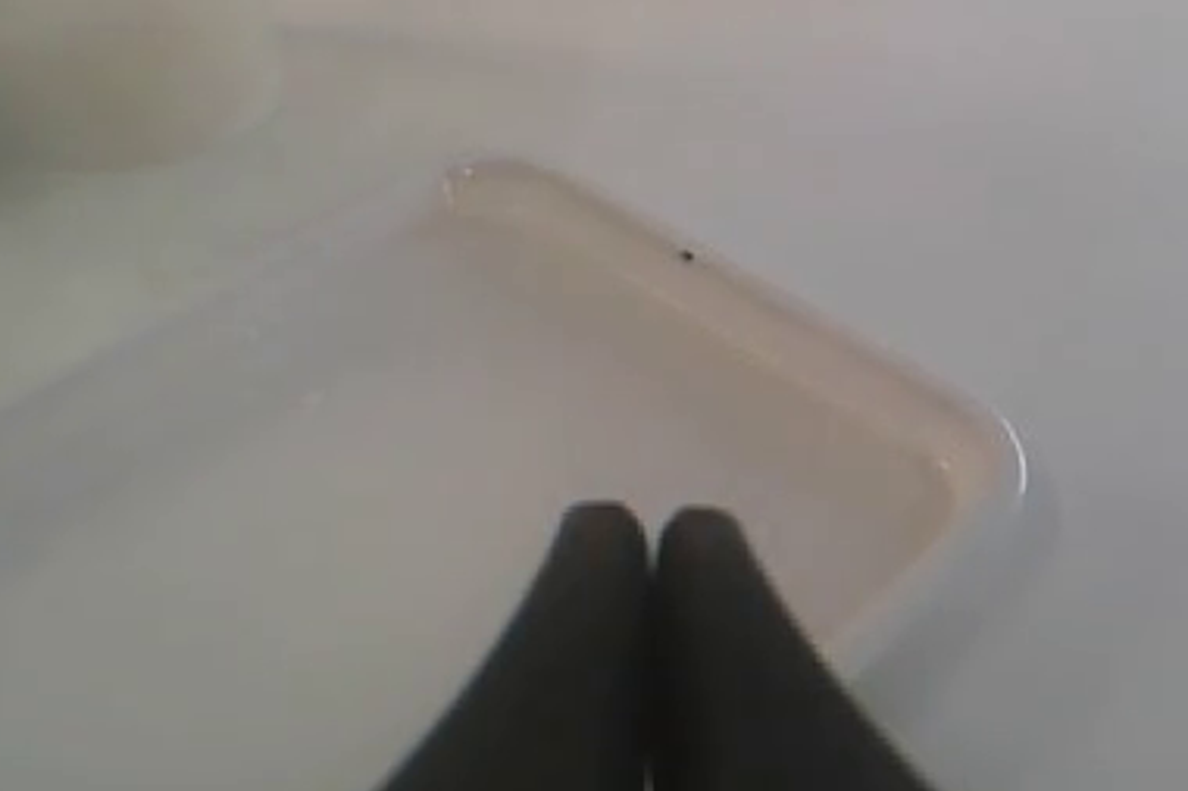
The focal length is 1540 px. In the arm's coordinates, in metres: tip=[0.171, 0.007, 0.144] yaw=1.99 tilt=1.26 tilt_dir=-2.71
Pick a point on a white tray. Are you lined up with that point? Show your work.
White tray: at (51, 692)
Where the gripper would land if it went straight down: below the image
Offset right in the image ≈ -0.103 m
Offset up in the image ≈ 0.092 m
Image right, in the arm's axes = (cos(yaw), sin(yaw)) = (cos(1.99), sin(1.99)) = (-0.407, 0.913)
Image up, in the arm's axes = (-sin(yaw), cos(yaw)) = (-0.913, -0.407)
Move = offset right × image right + offset up × image up = -0.103 × (-0.407, 0.913) + 0.092 × (-0.913, -0.407) = (-0.042, -0.131) m
Target = tip + move = (0.171, 0.007) + (-0.042, -0.131) = (0.129, -0.124) m
Distance to move = √((-0.042)² + (-0.131)²) = 0.138 m
Lined up (within 0.02 m)? 0.138 ≥ 0.02, so no
